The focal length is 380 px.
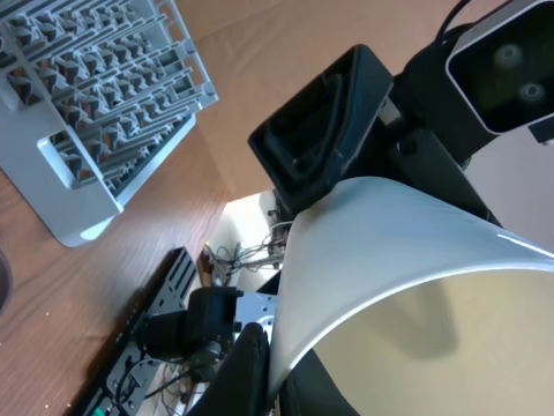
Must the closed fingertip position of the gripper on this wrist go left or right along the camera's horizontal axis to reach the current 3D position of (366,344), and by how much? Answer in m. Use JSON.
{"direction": "right", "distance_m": 0.037}

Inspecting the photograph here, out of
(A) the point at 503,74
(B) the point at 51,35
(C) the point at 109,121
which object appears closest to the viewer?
(A) the point at 503,74

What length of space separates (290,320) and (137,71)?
0.719 meters

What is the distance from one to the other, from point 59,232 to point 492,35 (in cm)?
46.5

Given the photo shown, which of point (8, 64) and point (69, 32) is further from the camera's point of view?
point (69, 32)

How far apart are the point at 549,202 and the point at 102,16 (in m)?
3.826

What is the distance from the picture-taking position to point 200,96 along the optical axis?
2.680 ft

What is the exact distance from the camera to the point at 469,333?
0.430 ft

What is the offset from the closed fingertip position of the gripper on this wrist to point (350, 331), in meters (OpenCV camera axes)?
(0.031, 0.012, 0.045)

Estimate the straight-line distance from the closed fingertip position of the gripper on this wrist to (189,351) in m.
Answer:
0.416

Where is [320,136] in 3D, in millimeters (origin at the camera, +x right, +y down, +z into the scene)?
(16, -27, 145)

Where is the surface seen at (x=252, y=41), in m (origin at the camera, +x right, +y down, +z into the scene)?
(-0.057, -0.375, 0.841)

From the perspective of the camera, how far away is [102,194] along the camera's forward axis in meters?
0.416

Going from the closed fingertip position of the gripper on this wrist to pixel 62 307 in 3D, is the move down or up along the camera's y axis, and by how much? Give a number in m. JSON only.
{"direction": "down", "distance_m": 0.084}

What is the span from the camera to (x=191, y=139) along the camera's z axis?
885 mm

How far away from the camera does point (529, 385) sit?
11.9 cm

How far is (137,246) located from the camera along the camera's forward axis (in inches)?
23.42

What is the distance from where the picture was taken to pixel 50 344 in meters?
0.403

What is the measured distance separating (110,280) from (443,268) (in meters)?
0.528

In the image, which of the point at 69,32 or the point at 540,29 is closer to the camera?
the point at 540,29

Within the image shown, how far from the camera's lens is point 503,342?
0.406ft

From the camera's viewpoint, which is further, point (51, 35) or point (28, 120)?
point (51, 35)

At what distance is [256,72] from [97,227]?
21.90 inches

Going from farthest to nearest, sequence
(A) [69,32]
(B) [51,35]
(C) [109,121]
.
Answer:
(C) [109,121] > (A) [69,32] > (B) [51,35]

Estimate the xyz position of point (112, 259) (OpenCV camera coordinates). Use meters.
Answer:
(-0.236, 0.074, 0.530)

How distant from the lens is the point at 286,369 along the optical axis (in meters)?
0.069

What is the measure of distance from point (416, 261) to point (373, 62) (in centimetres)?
10.1
